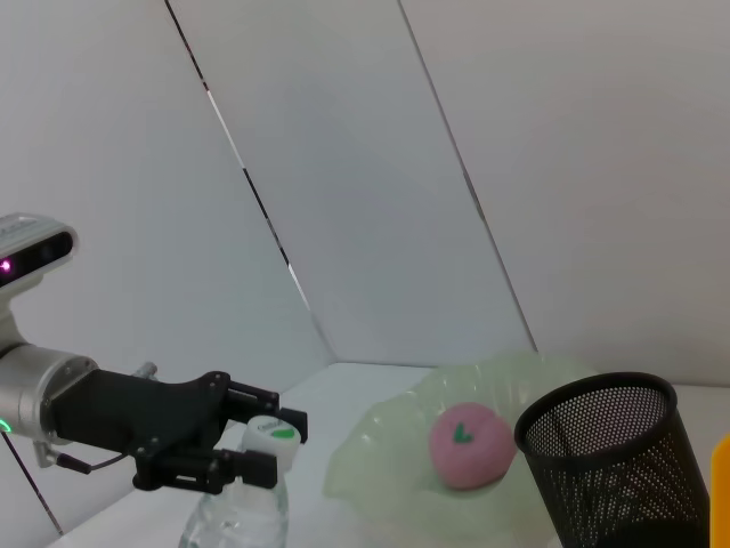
> How much is the distance from point x=14, y=202 to point x=276, y=323, in cm? Tell me briefly.
The distance is about 35.5 cm.
> What depth does the camera see point x=484, y=506 at, in cm? Tell me briefly.
Point x=484, y=506 sits about 49.2 cm away.
> Compute the norm of the vector from point x=484, y=506 to point x=639, y=200. Answer in cm. Tell me briefly.
25.0 cm
> What's the distance from my viewpoint to point x=684, y=486, in cm? Tell me briefly.
32.7 cm from the camera.
> I'm trying to figure out if point x=276, y=323 or point x=399, y=388 is closer to the camera. Which? Tell me briefly.
Point x=399, y=388 is nearer the lens.
> Point x=646, y=315 and point x=14, y=202: which is further from the camera? Tell me briefly.
Point x=14, y=202 is farther.
> Distance from point x=399, y=388 to point x=646, y=315, in cm? Tell me briefly.
~32.0 cm
> the depth at point x=639, y=200, in cm? Tell me briefly.
51.6 cm from the camera.
